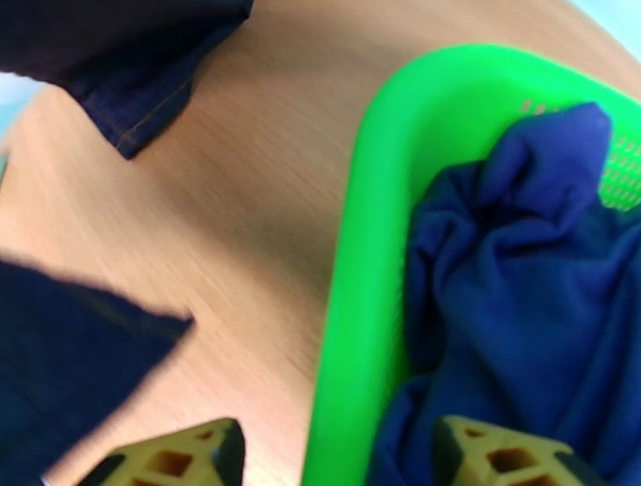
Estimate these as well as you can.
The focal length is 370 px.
Q: What's the distance to the point at column 379, row 25 from the camera position?
A: 24.7 cm
Q: Give me the direct distance from the point at column 135, row 399 to the point at column 169, row 201.
A: 12.3 cm
Q: Depth of the point at column 135, row 399 from the viewer?
A: 17.9 cm
Q: What depth would a depth sensor at the camera report for the point at column 169, row 201?
A: 21.2 cm
Q: How far into the scene is the point at column 596, row 247, counting from the camera?
A: 12.8 cm
Q: State how much farther from the camera the point at column 504, row 251 is than the point at column 370, row 261.
A: 4.6 cm
Q: How far is the point at column 230, row 415 from me, looking through this camera?
A: 17.4 cm
Q: What's the distance between the point at column 504, row 251 and the point at column 370, row 261?
A: 8.0 cm
